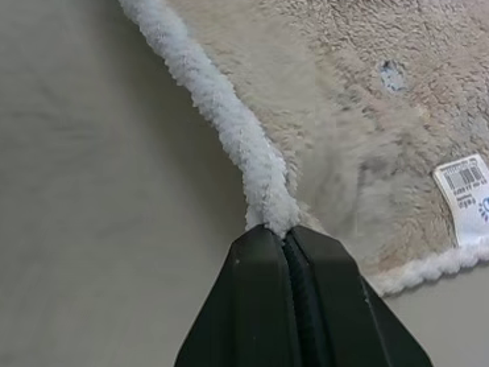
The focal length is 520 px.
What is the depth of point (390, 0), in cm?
17.3
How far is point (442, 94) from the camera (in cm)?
17.2
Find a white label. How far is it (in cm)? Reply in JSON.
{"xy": [471, 198], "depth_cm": 16.9}
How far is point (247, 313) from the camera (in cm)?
6.7
